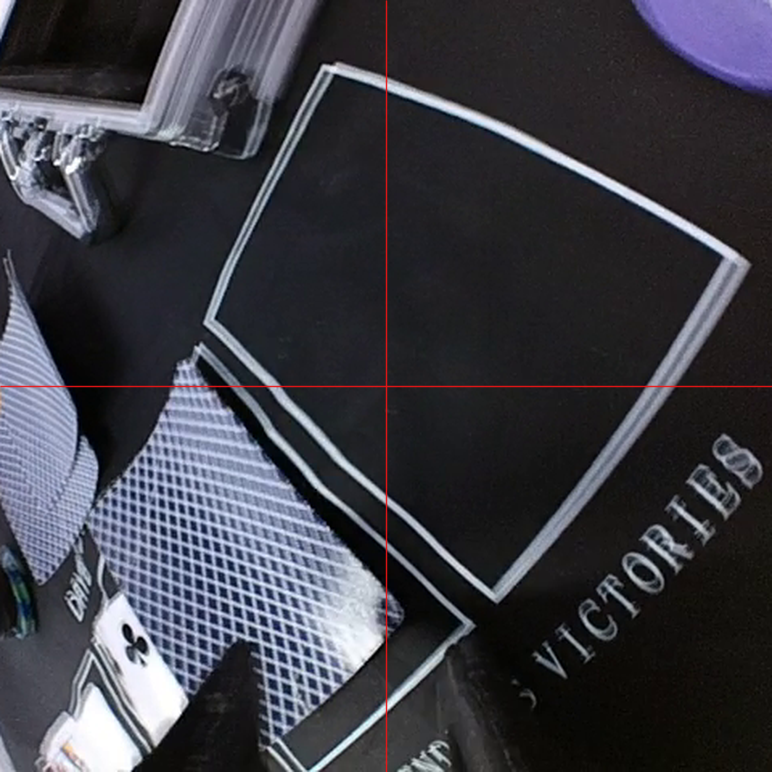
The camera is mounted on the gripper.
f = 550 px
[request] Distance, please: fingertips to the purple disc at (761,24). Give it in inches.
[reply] Close to 5.1 inches.
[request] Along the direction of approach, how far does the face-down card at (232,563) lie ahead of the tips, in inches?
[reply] The face-down card at (232,563) is 1.2 inches ahead.
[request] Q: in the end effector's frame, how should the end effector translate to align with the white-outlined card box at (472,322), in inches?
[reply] You'd go 0.8 inches right and 2.3 inches up.
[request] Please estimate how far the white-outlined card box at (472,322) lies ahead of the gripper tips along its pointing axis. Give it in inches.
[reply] 1.0 inches or so.
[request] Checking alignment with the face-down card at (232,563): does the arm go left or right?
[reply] Looks like left.
